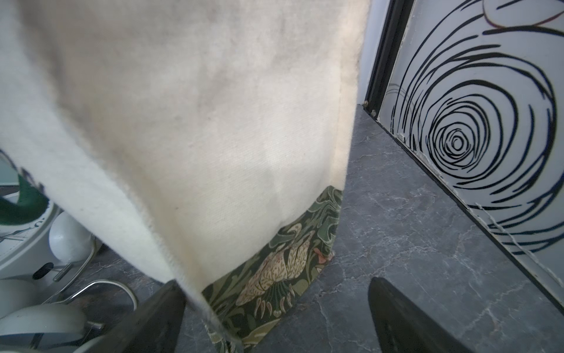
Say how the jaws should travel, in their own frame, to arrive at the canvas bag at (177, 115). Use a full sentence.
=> In the tool frame, the canvas bag at (177, 115) is offset from the fingertips by 3.4 cm left, 7.5 cm up and 0.5 cm forward.
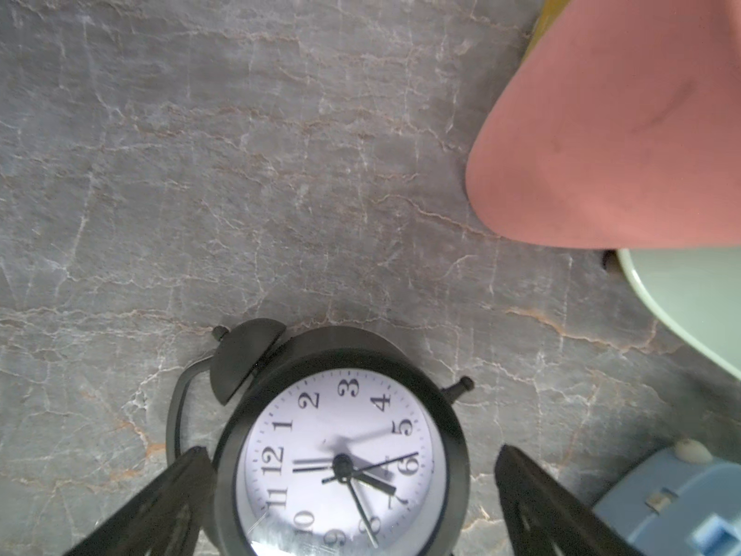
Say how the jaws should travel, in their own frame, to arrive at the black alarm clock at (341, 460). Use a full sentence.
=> In the tool frame, the black alarm clock at (341, 460) is offset from the fingertips by 0.5 cm left, 1.2 cm down and 0.7 cm forward.
